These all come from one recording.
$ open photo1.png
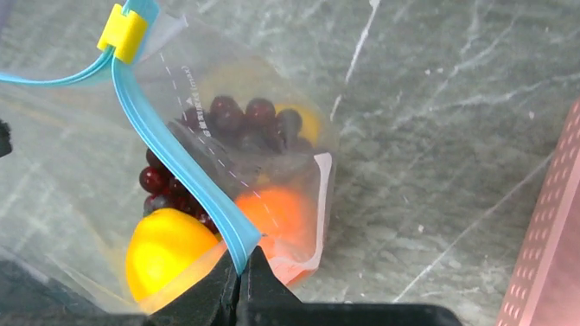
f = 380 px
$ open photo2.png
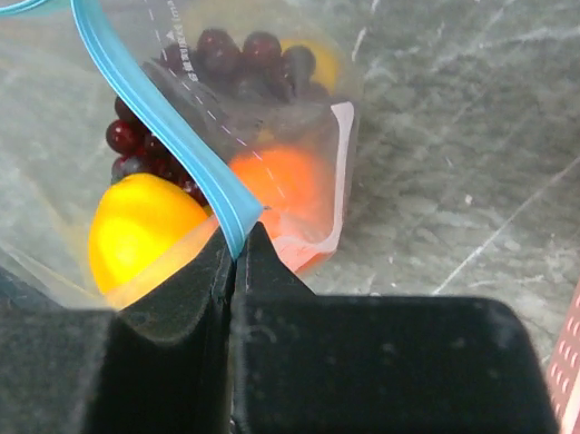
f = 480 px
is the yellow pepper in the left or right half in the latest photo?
left
